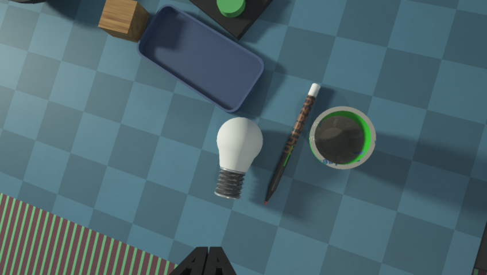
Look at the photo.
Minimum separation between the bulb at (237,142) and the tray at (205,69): 1 centimetre
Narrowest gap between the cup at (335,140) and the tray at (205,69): 7 centimetres
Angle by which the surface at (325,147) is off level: 1 deg
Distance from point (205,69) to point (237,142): 10 centimetres
